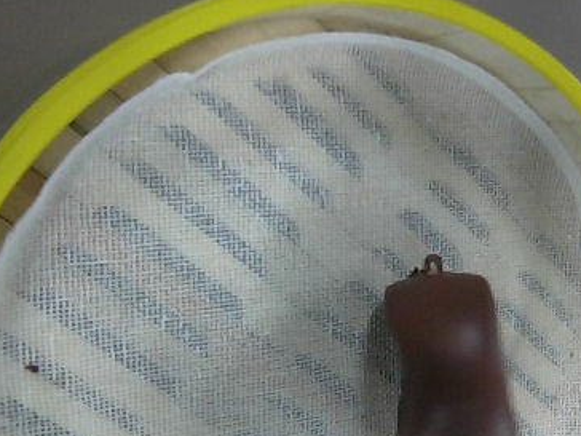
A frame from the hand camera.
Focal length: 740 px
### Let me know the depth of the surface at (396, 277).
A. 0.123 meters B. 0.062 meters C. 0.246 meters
C

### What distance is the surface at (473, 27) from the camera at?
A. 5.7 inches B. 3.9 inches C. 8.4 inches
C

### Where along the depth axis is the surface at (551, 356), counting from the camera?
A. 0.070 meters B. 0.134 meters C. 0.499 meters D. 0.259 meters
D

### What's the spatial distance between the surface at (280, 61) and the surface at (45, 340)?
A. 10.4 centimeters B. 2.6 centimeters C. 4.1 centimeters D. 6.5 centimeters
A

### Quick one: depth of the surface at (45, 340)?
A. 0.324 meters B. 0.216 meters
B

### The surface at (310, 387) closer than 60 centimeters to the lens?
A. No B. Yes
B

